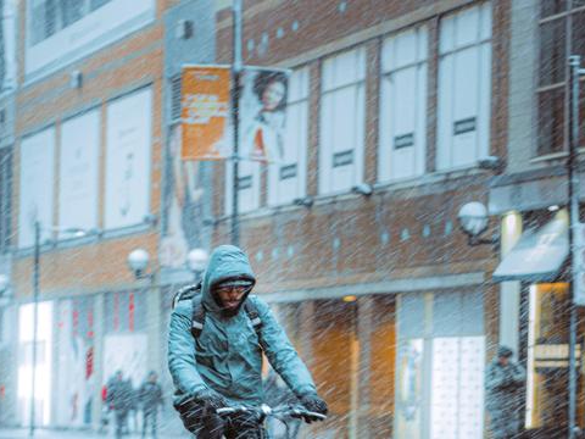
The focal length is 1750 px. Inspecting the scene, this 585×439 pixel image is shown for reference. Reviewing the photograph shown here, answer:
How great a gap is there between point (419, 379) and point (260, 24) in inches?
500

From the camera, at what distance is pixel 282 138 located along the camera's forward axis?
3381 cm

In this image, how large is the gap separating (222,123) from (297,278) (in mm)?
9929

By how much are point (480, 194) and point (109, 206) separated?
23.6m

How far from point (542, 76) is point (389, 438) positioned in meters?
8.81

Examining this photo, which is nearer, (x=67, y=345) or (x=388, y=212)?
(x=388, y=212)

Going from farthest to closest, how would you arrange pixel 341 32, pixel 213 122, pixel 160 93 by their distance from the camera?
1. pixel 160 93
2. pixel 341 32
3. pixel 213 122

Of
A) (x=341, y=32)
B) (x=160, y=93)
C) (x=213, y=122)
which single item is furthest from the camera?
(x=160, y=93)

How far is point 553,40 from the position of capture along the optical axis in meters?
32.5

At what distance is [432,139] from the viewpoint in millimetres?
36742

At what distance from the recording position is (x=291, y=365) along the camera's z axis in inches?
360

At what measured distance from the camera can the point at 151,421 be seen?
1837 inches

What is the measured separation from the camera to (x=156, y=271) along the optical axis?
171 ft

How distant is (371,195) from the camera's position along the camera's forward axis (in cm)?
3921

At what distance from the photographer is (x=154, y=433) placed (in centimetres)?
4160

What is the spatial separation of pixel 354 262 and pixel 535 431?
10705mm

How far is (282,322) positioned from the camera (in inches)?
1721

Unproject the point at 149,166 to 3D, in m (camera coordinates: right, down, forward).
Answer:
(-4.34, -1.61, 52.92)

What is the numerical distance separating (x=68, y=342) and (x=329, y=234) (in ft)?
67.8

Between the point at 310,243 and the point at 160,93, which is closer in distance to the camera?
the point at 310,243

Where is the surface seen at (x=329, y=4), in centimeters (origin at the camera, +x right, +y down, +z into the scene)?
(88, -511, 4150)

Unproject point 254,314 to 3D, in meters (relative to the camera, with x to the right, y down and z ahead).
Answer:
(-0.21, 0.51, 9.38)

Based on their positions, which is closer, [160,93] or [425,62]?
[425,62]
